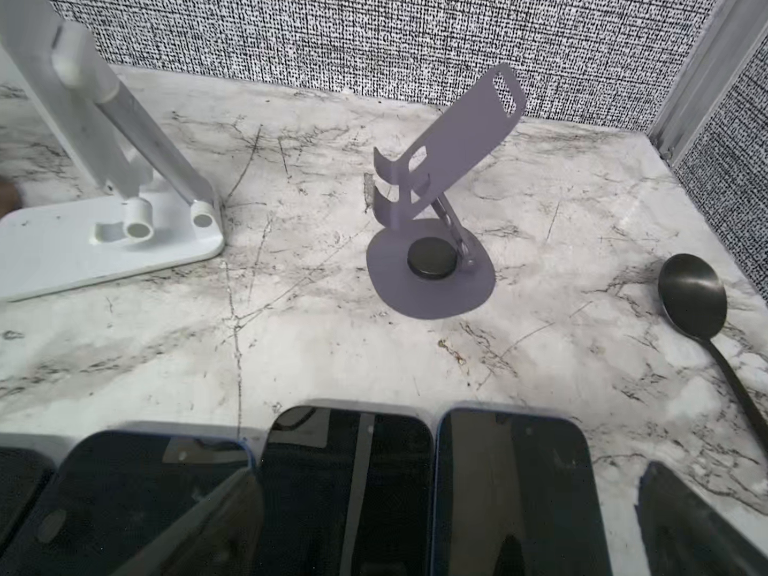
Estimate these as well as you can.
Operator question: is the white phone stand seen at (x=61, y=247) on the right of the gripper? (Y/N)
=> N.
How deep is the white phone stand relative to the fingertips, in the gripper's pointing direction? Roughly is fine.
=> 0.13 m.
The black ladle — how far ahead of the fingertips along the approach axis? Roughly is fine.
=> 0.14 m.
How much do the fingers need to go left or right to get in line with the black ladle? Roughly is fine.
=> Right: 0.17 m.
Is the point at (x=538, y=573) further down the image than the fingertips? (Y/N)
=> Y.
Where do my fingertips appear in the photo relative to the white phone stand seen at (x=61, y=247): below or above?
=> Below.
